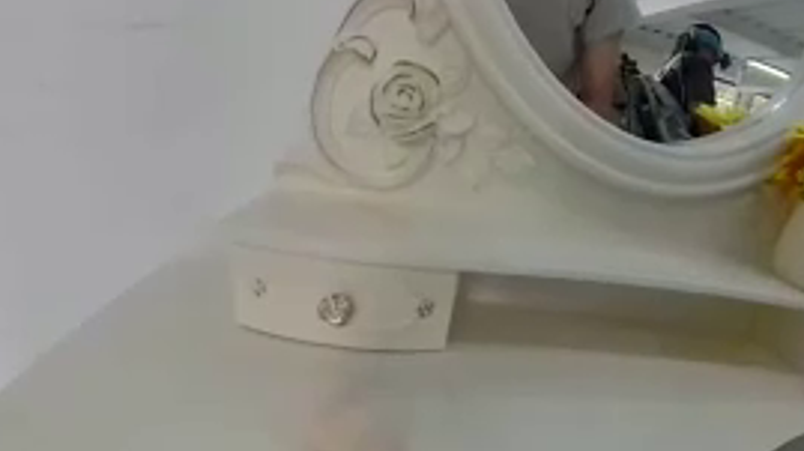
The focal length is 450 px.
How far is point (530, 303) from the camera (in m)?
0.46
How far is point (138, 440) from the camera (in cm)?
22.7
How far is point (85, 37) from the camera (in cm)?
44.3
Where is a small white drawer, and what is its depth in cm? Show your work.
Position in the image: (306, 300)
Edges: (235, 289), (448, 316)
Size in pixels = √((448 - 235)² + (316 - 289)²) = 215 px
Actual size ≈ 16.7 cm
Depth = focal length · actual size / size in pixels = 450 · 16.7 / 215 = 35.0 cm
